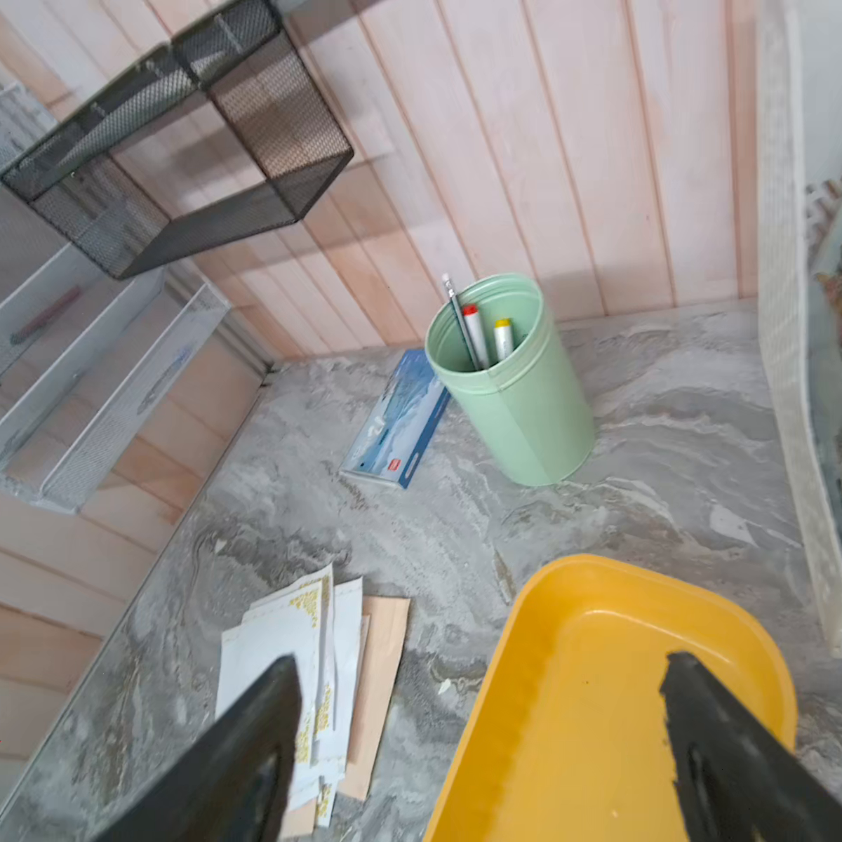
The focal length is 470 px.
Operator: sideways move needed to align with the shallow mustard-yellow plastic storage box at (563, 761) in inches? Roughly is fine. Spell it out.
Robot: Two inches to the right.
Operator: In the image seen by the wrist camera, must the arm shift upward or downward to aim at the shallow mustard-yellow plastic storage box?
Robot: Down.
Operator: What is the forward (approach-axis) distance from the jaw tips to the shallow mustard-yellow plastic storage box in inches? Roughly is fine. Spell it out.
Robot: Five inches.
